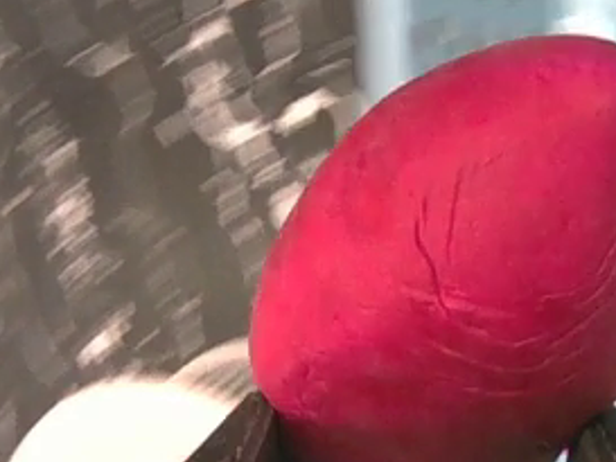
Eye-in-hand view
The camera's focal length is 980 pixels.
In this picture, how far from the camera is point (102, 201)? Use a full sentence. In camera coordinates, point (102, 201) has a depth of 16.3 in.
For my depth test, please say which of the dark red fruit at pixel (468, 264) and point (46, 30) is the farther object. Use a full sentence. Measured from the camera, the farther of the dark red fruit at pixel (468, 264) and point (46, 30) is point (46, 30).
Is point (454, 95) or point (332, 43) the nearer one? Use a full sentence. Between point (454, 95) and point (332, 43), the lens is nearest to point (454, 95).
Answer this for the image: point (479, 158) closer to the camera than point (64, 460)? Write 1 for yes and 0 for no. 1
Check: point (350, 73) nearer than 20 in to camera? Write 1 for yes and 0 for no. 1
